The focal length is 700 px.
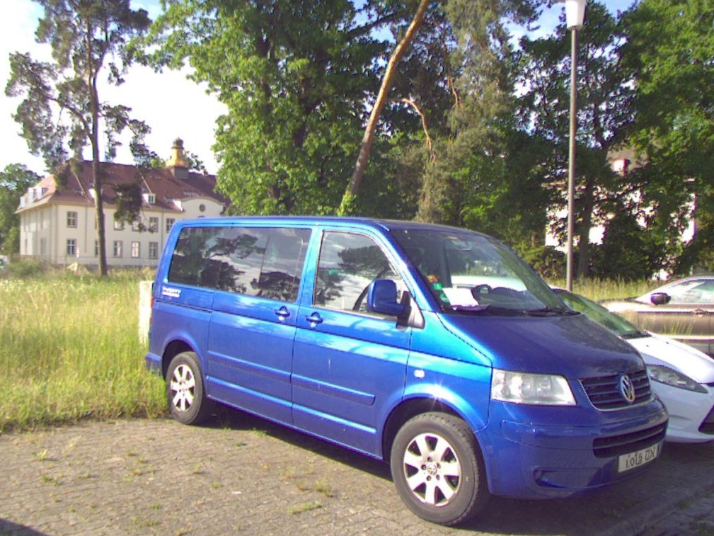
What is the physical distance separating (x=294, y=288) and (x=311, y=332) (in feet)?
1.42

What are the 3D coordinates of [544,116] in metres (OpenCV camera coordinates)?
(11.99, -9.46, 47.28)

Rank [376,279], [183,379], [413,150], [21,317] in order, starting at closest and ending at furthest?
[376,279] < [183,379] < [21,317] < [413,150]

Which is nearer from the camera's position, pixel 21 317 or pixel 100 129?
pixel 21 317

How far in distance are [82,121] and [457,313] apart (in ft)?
152

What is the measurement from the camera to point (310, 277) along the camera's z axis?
17.8ft

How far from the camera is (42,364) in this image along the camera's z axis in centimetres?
790

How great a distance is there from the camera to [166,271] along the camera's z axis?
6.95 metres

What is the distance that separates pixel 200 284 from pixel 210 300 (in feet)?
0.71

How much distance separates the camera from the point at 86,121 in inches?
1867

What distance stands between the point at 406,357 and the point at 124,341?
431 centimetres

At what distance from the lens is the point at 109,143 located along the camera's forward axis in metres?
48.4

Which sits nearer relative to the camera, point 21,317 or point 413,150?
point 21,317

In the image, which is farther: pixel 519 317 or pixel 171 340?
pixel 171 340

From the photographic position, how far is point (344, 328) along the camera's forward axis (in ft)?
16.8

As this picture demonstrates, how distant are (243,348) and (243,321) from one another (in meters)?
0.22

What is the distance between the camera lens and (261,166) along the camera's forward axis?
1524 inches

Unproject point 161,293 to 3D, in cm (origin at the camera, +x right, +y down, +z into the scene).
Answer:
(-199, 25, 698)

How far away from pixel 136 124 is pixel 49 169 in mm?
6718

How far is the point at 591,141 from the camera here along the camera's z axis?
40803 mm

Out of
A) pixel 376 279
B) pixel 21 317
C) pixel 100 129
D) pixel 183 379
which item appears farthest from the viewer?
pixel 100 129

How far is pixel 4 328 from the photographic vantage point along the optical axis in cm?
813

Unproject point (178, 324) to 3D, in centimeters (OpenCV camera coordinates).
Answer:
(-175, 53, 670)
